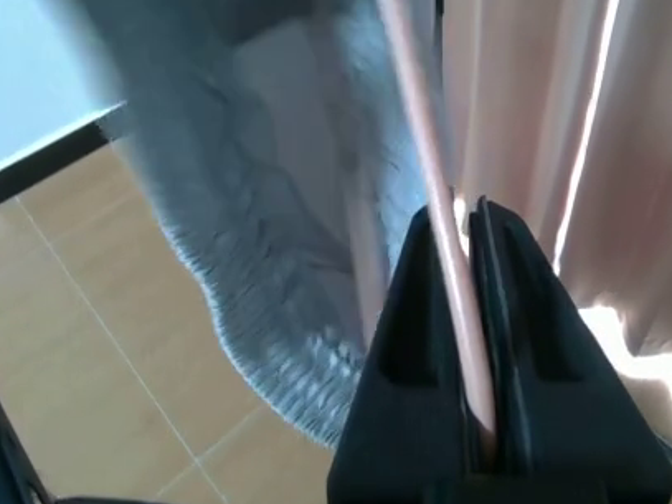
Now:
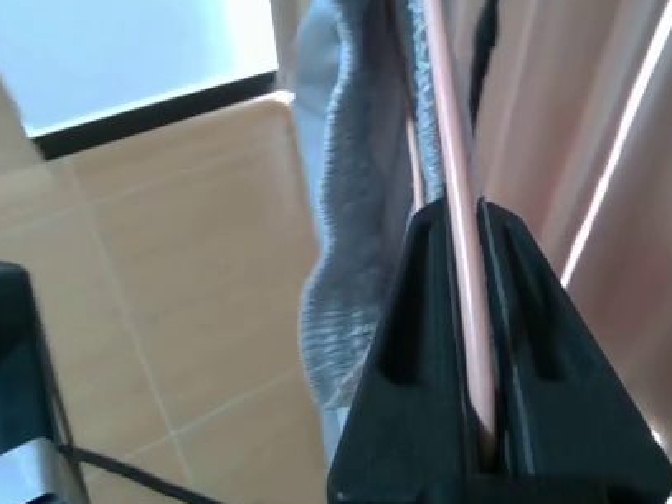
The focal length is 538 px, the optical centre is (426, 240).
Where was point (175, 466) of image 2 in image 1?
[207, 493]
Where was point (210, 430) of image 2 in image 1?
[234, 449]
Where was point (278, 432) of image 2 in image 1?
[303, 435]
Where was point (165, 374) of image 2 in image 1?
[174, 402]
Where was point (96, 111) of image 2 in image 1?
[34, 142]
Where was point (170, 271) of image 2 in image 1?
[154, 295]
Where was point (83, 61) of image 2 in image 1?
[4, 92]
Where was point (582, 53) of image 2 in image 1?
out of view
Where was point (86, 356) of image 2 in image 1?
[88, 401]
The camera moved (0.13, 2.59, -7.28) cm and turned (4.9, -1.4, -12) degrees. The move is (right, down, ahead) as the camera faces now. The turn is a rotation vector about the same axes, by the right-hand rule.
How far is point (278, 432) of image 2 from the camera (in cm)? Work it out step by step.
Same point in image 1: (303, 435)
Lens distortion: small
Corrected for the turn = (303, 435) rotated by (-4.9, 1.4, 12) degrees = (269, 457)
Shift in y = 457 - 432 = 25 px
Pixels from centre = 457 - 240 = 217 px
Depth = (focal length * move down - pixels from centre * move ahead) / shift = (538 * 2.59 - 217 * (-7.28)) / 25 = (1393.42 - (-1579.76)) / 25 = 2973.18 / 25 = 118.9 cm
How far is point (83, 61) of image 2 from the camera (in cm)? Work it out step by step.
Same point in image 1: (4, 92)
Lens distortion: too large to triangulate
Estimated depth ≈ 164.8 cm
